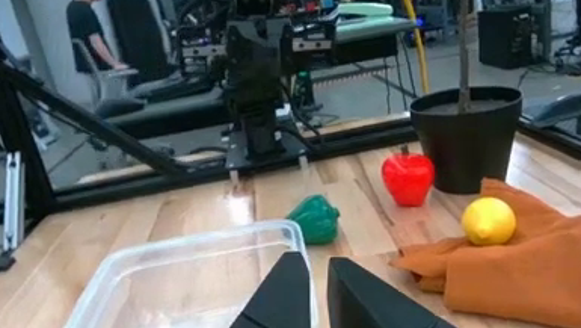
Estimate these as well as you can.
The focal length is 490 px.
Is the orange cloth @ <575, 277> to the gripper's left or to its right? Right, as far as I can tell.
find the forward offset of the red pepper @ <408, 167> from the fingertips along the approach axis 16.2 in or so.
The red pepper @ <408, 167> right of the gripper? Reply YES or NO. YES
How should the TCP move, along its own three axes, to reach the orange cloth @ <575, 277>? Shift 7.9 in right, 4.4 in down and 7.6 in forward.
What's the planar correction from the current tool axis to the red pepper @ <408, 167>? To center the red pepper @ <408, 167> on the tool axis, the gripper moves 5.7 in right and 4.0 in down.
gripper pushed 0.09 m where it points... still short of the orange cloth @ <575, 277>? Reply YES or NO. YES
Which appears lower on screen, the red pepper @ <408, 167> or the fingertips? In the frame, the fingertips appear lower than the red pepper @ <408, 167>.
